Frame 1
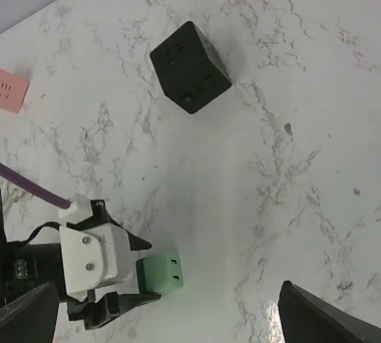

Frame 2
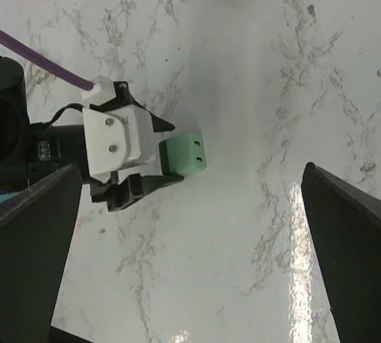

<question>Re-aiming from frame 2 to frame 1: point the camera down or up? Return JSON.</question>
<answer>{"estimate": "up"}</answer>
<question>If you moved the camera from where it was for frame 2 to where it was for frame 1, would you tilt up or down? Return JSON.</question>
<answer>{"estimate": "up"}</answer>
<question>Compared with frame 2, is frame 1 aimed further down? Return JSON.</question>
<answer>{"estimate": "no"}</answer>
